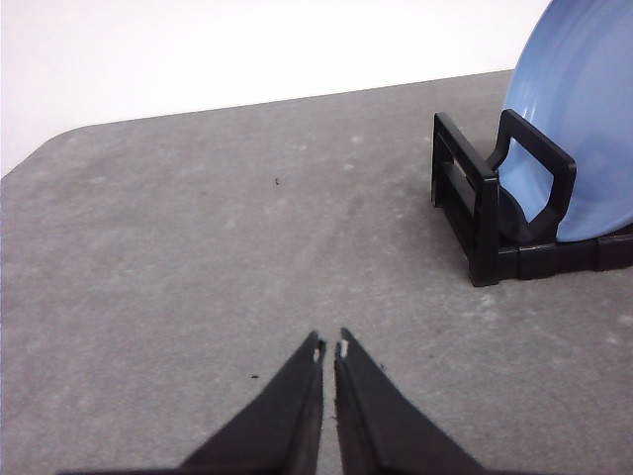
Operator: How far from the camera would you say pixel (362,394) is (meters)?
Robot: 0.089 metres
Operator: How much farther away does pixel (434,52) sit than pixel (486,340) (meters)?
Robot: 0.419 metres
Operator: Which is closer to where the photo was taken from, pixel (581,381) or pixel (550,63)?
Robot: pixel (581,381)
